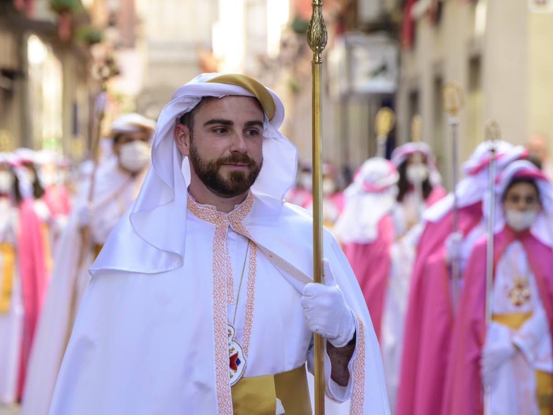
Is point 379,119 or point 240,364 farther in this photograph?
point 379,119

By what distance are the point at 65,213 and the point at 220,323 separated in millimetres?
15813

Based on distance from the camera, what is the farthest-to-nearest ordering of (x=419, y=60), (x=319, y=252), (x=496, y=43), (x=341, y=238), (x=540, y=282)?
(x=419, y=60), (x=496, y=43), (x=341, y=238), (x=540, y=282), (x=319, y=252)

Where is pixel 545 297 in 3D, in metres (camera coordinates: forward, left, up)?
(10.49, -1.69, -0.57)

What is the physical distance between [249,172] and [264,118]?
377mm

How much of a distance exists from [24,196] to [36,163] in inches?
103

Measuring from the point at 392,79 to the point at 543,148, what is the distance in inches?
723

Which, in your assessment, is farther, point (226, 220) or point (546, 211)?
point (546, 211)

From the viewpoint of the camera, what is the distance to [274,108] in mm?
6020

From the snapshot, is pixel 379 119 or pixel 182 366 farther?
pixel 379 119

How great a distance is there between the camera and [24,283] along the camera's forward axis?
56.5 feet

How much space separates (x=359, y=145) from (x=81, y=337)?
40.2m

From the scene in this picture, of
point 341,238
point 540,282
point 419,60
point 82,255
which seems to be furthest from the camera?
point 419,60

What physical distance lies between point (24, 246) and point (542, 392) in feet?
26.3

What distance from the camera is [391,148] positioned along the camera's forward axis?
38490mm

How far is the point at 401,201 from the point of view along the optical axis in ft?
60.6

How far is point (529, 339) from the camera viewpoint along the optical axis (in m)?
10.4

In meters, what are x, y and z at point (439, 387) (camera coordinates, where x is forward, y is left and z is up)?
(11.29, -1.11, -1.22)

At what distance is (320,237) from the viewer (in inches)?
218

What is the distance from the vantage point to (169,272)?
5.70 meters

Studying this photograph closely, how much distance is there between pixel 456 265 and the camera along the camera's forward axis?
11446mm

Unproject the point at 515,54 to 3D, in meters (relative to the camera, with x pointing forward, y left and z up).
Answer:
(20.46, -2.94, 1.88)

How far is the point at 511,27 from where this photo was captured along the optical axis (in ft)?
67.5
